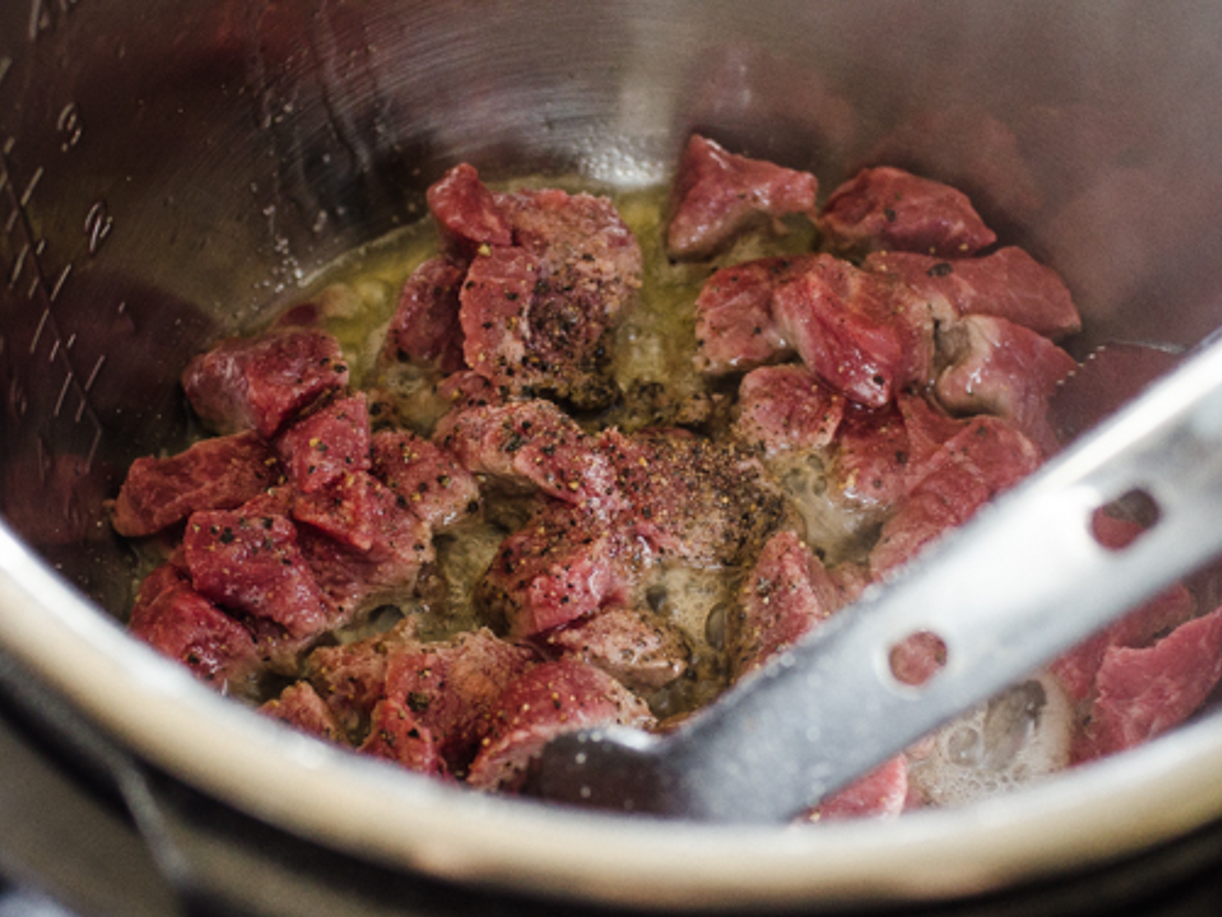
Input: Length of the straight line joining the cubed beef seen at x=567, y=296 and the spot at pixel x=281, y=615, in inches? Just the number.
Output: 2.9
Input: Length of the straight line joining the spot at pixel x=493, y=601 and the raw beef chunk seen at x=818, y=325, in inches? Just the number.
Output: 2.8
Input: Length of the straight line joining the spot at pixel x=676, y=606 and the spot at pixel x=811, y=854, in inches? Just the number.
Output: 4.3
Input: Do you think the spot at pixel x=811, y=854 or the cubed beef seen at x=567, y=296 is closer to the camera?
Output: spot at pixel x=811, y=854
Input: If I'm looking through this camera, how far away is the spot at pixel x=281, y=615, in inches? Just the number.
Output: 9.1
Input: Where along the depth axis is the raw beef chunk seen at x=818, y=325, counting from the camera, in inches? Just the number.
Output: 10.0
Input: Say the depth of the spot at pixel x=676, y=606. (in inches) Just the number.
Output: 9.7
